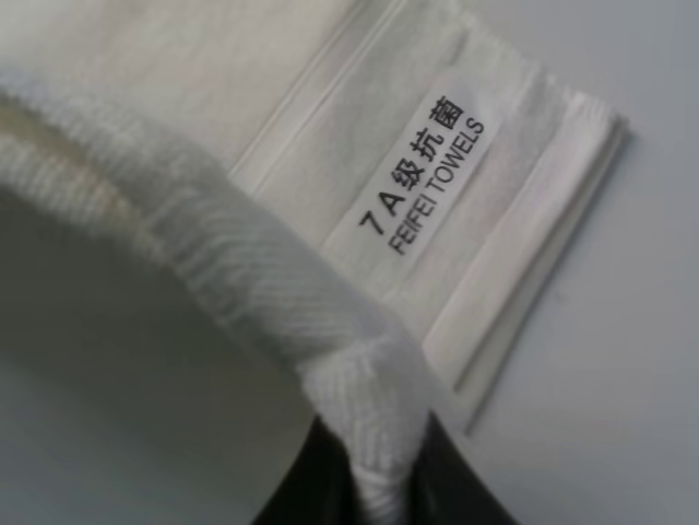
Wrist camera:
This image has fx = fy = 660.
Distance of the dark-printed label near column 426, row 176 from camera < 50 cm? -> yes
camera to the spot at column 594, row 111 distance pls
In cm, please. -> Depth: 26.0 cm.
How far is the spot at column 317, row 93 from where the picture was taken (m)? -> About 0.247 m.
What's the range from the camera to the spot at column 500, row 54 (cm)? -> Roughly 26.1 cm.
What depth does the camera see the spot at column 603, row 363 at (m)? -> The spot at column 603, row 363 sits about 0.244 m away.
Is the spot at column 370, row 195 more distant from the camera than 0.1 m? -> yes
